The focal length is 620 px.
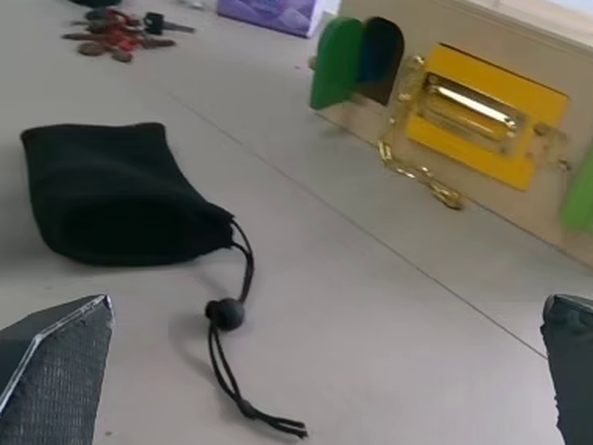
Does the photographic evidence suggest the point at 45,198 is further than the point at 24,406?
Yes

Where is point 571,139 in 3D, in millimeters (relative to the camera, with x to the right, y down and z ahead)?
(167, -50, 383)

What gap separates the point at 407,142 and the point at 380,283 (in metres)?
0.147

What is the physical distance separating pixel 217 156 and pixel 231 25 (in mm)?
314

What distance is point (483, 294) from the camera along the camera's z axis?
35.9 centimetres

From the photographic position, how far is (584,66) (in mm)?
370

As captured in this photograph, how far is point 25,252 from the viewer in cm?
29.7

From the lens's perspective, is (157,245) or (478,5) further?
(478,5)

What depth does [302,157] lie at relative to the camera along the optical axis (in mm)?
448

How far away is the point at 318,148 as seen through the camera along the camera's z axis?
1.525ft

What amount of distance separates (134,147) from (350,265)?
0.150 meters

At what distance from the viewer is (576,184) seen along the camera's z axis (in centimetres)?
38.1

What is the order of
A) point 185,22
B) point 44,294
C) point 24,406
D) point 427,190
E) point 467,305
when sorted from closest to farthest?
point 24,406
point 44,294
point 467,305
point 427,190
point 185,22

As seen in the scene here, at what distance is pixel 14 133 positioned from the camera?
38.4 cm

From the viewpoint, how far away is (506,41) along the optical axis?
39.4 cm

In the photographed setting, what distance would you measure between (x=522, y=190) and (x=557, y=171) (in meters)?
0.025

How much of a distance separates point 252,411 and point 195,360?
37 mm

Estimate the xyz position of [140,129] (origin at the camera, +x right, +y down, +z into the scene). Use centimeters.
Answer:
(-10.2, -6.0, 39.7)

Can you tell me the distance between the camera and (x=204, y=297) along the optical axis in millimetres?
299

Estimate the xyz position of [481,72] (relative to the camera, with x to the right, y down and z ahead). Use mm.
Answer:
(119, -96, 406)

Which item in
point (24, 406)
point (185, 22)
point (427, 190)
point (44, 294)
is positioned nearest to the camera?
point (24, 406)

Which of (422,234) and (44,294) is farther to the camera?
(422,234)

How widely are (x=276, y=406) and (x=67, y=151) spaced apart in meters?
0.193
